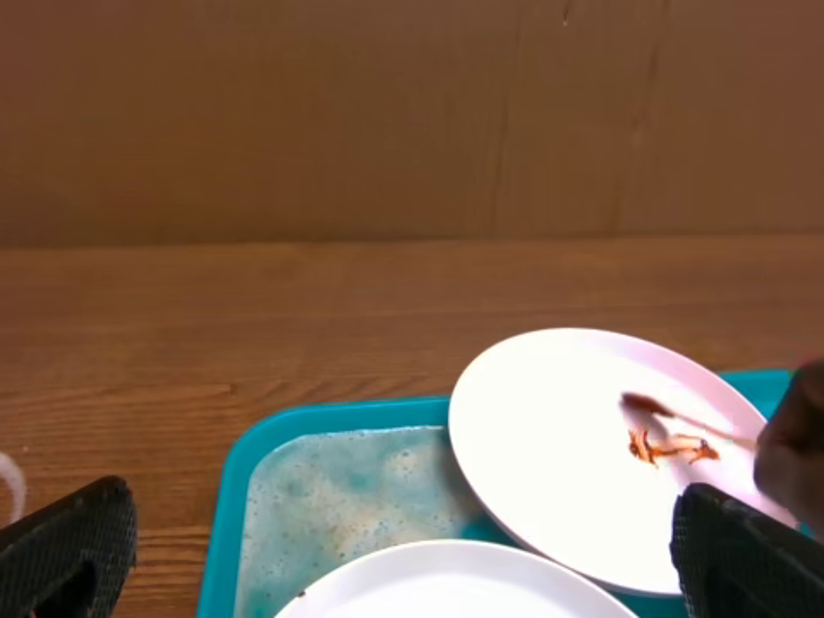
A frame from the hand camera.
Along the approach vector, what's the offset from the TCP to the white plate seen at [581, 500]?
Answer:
15.5 cm
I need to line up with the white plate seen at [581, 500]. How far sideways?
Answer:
right: 9.5 cm
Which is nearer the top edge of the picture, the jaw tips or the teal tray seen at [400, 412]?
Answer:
the teal tray seen at [400, 412]
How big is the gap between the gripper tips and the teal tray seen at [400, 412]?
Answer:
25.4 cm
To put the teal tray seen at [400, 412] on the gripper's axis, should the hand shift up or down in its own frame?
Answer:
down
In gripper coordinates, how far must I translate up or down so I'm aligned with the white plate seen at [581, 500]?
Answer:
down: 15.3 cm
